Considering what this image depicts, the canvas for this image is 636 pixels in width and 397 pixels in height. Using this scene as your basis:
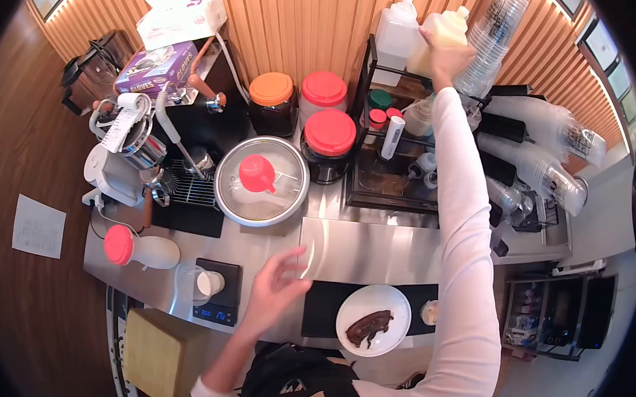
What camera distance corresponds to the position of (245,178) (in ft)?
1.579

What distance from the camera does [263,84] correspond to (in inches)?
21.51

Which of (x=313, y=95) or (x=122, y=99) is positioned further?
(x=313, y=95)

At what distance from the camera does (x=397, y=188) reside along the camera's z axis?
25.91 inches

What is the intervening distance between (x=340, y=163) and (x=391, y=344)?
53.4cm

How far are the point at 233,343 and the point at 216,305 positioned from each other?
1.039ft

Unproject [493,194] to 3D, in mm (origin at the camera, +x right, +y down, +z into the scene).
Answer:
(445, -12, 443)

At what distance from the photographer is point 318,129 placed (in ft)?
1.633

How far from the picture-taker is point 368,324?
0.531 metres

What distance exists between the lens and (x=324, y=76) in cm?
54.9

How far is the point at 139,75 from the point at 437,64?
1.996 feet

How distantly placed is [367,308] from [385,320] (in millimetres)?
66

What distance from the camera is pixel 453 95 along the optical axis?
0.275 metres

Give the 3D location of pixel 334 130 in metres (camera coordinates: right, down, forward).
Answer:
(0.038, -0.151, 0.488)

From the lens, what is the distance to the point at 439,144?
11.80 inches

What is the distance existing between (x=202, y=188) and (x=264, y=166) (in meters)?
0.231

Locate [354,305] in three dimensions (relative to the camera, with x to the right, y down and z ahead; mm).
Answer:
(99, 281, 543)

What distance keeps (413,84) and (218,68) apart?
0.482 m

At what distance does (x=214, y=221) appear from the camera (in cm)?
59.5
